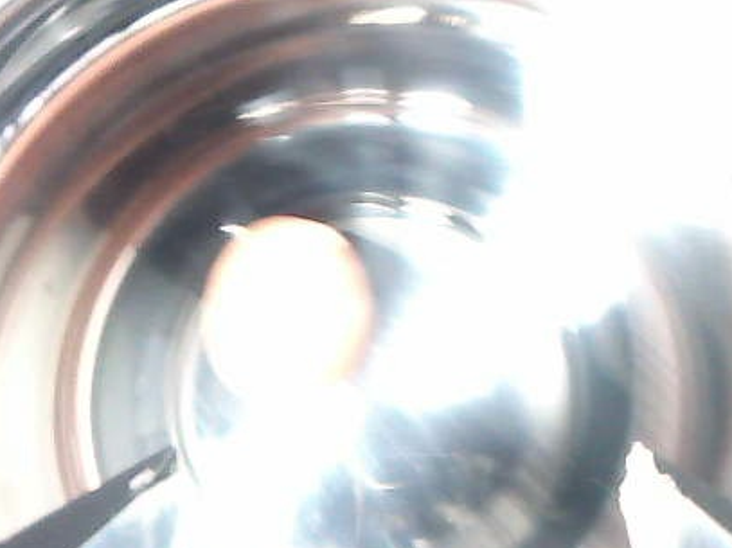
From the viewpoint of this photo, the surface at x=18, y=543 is 79 mm away.
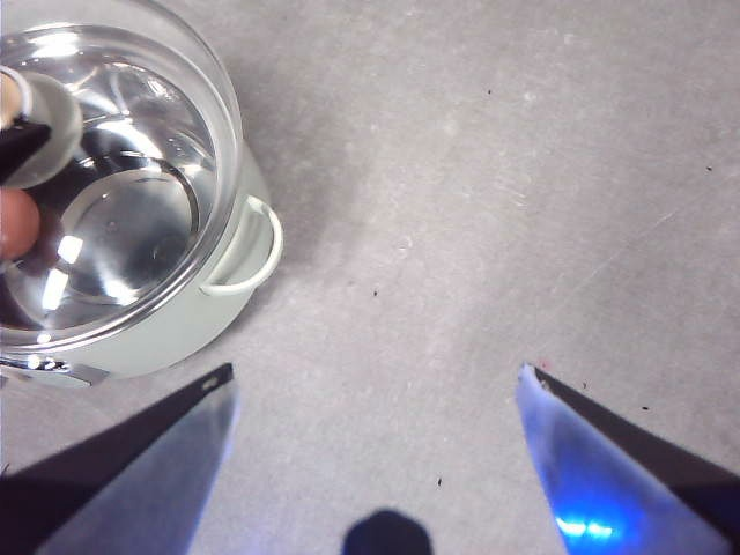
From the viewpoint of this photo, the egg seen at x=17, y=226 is 393 mm away.
